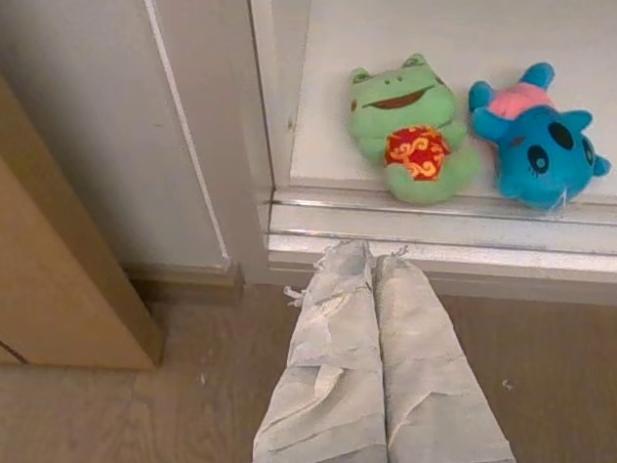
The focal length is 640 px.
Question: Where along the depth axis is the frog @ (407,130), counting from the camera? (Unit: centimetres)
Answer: The frog @ (407,130) sits about 72.1cm away.

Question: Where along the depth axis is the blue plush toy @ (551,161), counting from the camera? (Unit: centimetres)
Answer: The blue plush toy @ (551,161) sits about 68.0cm away.

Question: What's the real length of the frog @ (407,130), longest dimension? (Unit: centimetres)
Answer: Probably 16.8cm.

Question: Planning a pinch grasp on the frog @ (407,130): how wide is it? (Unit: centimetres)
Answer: My estimate is 11.8cm.

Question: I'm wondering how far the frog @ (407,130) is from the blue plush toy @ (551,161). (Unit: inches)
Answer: 6.3in or so.

